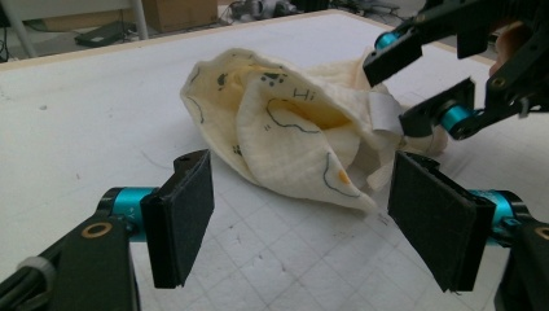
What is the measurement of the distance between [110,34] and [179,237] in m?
2.323

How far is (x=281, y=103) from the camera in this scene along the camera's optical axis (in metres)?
0.190

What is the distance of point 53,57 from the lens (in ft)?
1.092

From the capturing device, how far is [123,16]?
77.80 inches

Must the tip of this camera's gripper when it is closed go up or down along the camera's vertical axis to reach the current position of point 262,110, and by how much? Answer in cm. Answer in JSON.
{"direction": "up", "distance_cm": 3.8}

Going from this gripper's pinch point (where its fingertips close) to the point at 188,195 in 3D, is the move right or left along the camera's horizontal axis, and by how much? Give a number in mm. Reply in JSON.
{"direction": "left", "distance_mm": 34}

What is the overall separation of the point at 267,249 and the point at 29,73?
0.305 m

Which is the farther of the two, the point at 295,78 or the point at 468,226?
the point at 295,78

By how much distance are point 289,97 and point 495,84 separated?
0.111 m

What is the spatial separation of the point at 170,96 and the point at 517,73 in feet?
0.846

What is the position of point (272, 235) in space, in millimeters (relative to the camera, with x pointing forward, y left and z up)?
(165, 1, -47)

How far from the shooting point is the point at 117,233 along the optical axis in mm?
61

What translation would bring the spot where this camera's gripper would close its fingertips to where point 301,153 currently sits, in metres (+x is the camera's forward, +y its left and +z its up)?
(0.061, -0.007, 0.009)

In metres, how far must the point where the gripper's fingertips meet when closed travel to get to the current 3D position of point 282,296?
0.068

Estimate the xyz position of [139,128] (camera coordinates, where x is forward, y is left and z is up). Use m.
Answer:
(0.229, 0.111, 0.022)

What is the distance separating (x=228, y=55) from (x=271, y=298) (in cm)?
14.4

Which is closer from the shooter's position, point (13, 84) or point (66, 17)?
point (13, 84)

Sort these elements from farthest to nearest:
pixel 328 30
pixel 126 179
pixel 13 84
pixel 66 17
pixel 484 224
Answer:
pixel 66 17 > pixel 328 30 > pixel 13 84 > pixel 126 179 > pixel 484 224

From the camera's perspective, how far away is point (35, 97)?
9.86 inches

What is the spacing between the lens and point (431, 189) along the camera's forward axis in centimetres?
8.0

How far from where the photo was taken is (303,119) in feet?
0.624

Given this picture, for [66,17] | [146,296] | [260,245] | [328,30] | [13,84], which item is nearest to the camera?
[146,296]

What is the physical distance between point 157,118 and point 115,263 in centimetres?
20.9

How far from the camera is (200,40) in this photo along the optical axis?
38.3 cm

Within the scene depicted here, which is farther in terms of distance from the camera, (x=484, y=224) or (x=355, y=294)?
(x=355, y=294)

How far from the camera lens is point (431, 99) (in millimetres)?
152

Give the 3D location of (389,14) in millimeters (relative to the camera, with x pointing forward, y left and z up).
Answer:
(3063, -1253, 1542)
